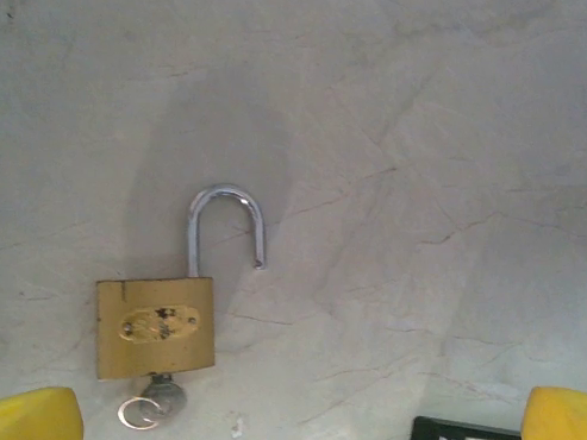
### More than 45 centimetres between the camera and the lock located at column 156, row 328?
no

### Please give distance of the lock located at column 156, row 328 from the spot at column 204, row 163. Answer in cm.
Close to 7.9 centimetres.

### Need the farther of the spot at column 219, row 48 and the spot at column 205, row 325 from the camera.
I think the spot at column 219, row 48.

